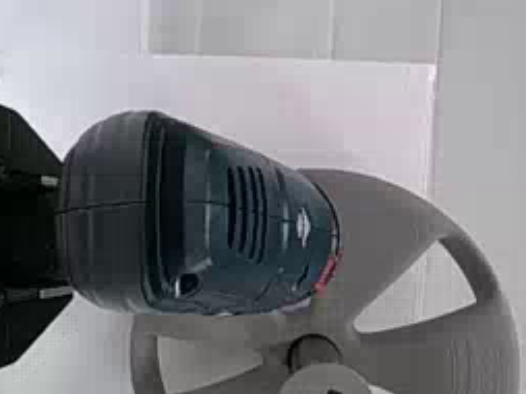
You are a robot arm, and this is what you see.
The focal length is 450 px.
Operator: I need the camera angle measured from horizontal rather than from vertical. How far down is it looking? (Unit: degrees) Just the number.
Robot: 89
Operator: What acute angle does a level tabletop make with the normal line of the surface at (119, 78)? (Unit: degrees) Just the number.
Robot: 90
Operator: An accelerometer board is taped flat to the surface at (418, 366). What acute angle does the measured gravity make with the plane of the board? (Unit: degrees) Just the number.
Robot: 66
